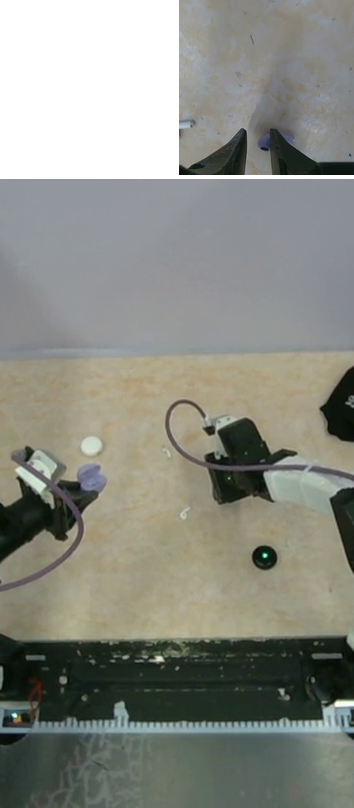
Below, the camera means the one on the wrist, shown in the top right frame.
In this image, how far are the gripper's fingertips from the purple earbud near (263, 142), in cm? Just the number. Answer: 1.6
